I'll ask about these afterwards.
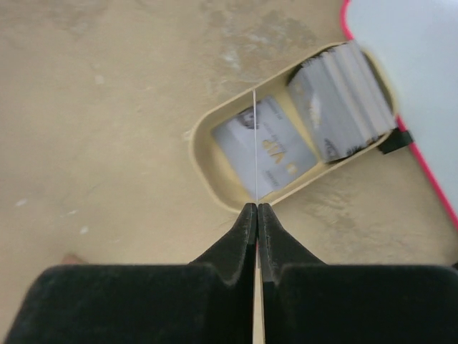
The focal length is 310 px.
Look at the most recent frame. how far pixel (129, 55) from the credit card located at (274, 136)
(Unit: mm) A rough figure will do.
~172 millimeters
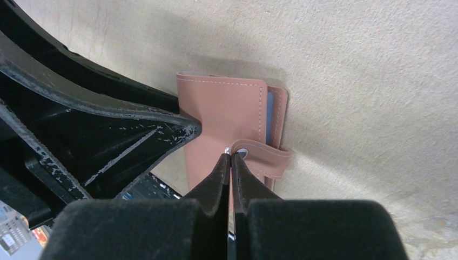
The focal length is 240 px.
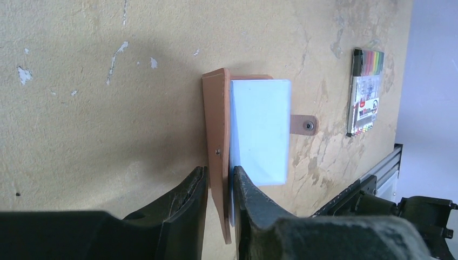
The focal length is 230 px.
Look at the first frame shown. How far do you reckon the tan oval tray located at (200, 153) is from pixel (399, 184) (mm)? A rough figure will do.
~207 millimeters
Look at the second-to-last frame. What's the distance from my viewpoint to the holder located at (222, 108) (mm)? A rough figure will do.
~154 millimeters
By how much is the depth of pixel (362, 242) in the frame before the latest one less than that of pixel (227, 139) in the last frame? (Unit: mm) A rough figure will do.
111 millimeters
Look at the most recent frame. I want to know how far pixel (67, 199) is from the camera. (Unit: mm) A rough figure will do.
~141 millimeters
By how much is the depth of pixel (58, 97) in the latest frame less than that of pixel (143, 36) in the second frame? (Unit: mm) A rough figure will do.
58 millimeters
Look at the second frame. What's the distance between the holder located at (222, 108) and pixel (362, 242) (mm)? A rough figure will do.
~129 millimeters
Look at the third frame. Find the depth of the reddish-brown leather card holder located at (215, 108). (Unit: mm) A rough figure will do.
~155 millimeters
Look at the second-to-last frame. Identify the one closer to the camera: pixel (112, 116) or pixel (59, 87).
pixel (59, 87)
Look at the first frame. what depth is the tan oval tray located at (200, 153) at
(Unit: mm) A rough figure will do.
~301 millimeters
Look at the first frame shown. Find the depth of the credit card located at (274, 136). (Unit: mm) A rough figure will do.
~314 millimeters
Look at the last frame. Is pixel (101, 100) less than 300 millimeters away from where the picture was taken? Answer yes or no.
yes
